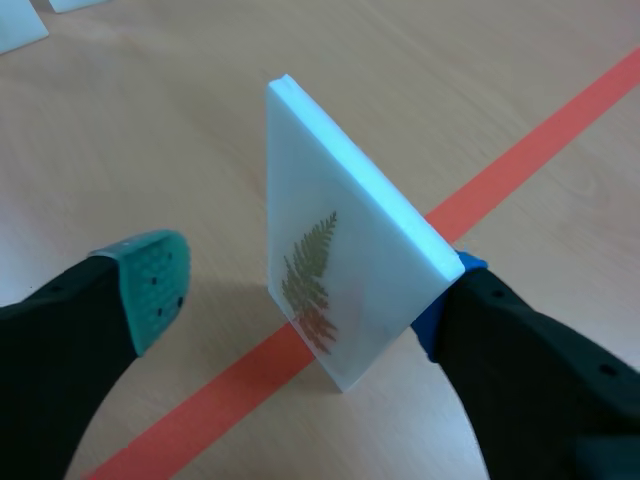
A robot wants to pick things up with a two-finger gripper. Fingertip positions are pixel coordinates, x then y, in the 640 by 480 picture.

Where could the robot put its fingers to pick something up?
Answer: [[225, 178], [474, 290]]

